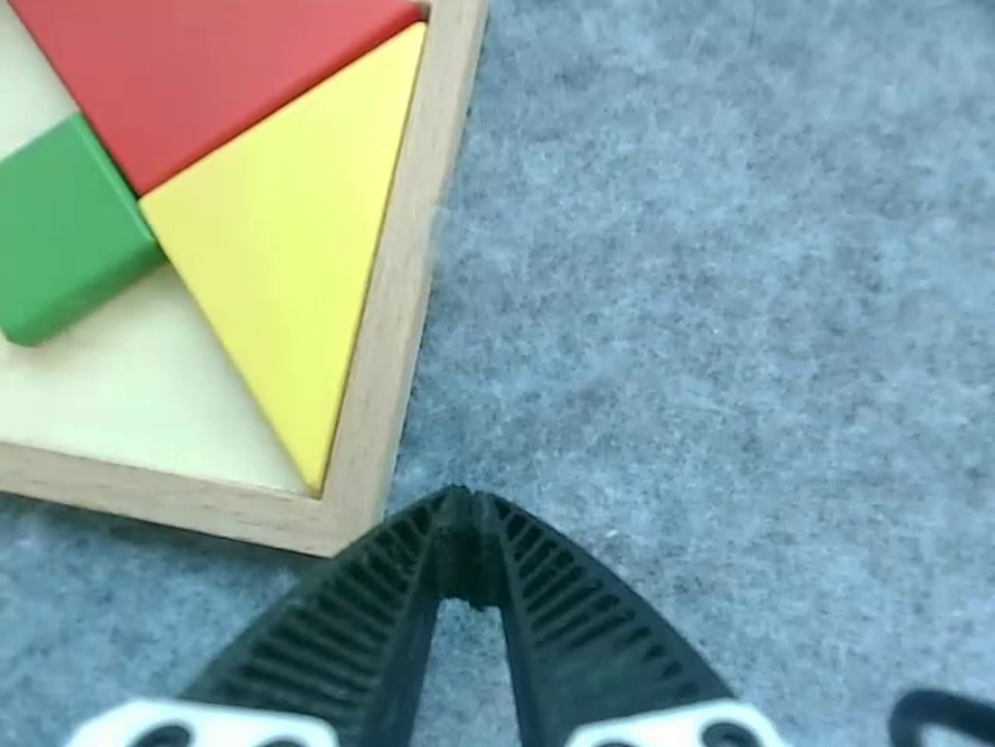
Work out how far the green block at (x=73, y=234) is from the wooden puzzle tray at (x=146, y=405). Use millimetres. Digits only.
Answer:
36
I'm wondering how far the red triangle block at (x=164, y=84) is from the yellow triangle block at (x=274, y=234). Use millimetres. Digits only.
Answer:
39
